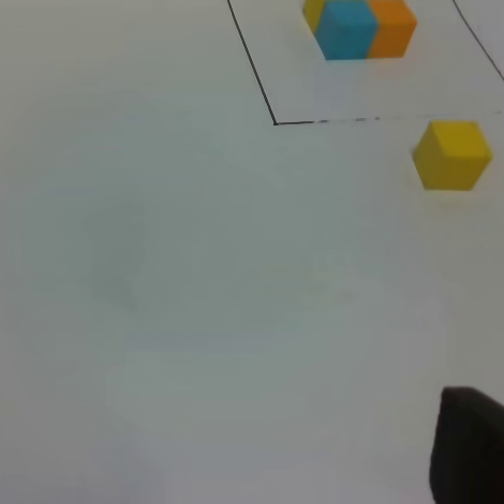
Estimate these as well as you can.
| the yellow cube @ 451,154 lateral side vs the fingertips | right |
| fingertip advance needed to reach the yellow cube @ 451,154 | 38 cm |
